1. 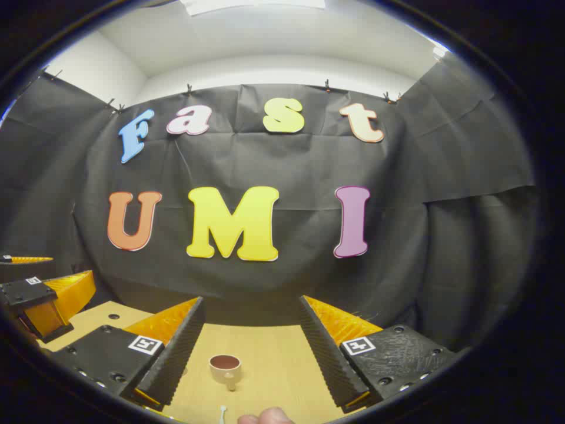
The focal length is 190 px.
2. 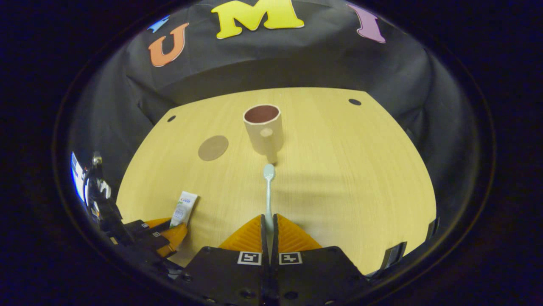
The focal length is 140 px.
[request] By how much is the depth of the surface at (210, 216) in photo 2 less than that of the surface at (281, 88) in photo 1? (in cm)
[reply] 57.0
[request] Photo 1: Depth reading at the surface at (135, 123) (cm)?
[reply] 69.3
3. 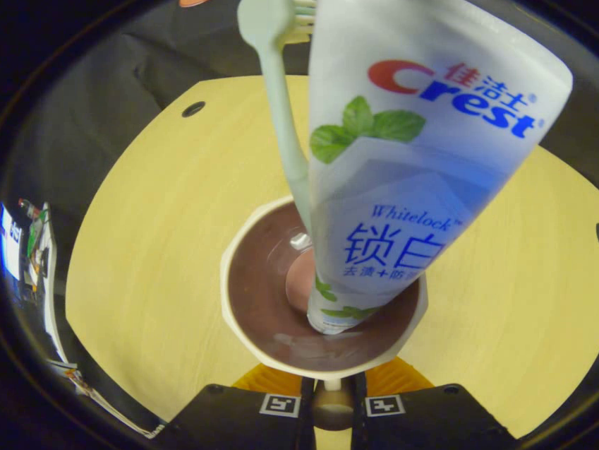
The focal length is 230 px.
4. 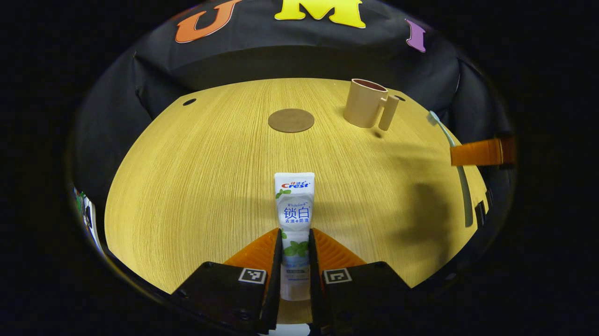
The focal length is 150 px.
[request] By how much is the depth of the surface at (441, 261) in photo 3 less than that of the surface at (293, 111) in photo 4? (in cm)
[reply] 11.9
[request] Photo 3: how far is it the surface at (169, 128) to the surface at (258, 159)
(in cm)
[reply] 23.9
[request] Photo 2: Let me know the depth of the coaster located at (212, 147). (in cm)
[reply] 35.2
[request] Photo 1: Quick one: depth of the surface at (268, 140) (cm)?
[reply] 73.2
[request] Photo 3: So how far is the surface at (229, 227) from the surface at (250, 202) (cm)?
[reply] 3.5
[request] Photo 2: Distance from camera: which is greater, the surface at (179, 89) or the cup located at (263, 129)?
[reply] surface at (179, 89)
